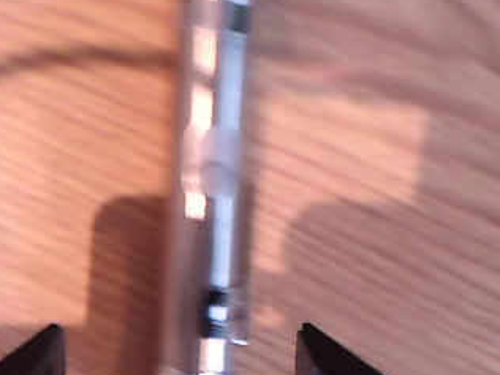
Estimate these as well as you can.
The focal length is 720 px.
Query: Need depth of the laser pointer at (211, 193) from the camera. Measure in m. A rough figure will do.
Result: I'd estimate 0.14 metres.
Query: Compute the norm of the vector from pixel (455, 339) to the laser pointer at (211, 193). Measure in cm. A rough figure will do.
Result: Best guess: 7 centimetres.
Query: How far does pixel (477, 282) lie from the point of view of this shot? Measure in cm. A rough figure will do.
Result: It's about 17 centimetres away.
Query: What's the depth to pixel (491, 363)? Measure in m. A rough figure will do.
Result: It's 0.17 metres away.
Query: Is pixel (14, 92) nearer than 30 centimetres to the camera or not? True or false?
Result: True.
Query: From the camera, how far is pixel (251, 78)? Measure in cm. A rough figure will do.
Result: Roughly 16 centimetres.
